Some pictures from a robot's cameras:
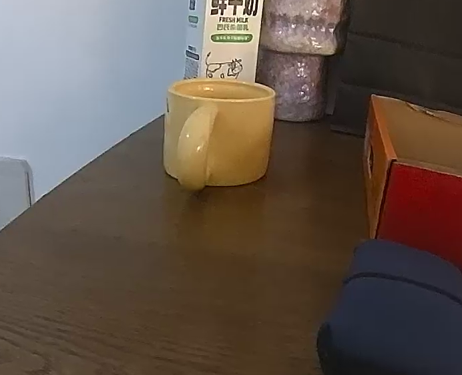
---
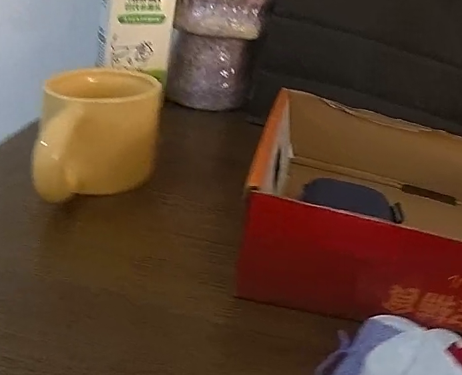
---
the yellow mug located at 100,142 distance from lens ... 35.9cm
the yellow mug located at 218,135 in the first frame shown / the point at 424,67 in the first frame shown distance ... 32.1cm
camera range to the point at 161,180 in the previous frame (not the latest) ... 44.2cm
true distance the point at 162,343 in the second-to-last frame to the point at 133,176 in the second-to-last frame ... 22.7cm
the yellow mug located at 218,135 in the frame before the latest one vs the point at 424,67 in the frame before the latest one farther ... the point at 424,67 in the frame before the latest one
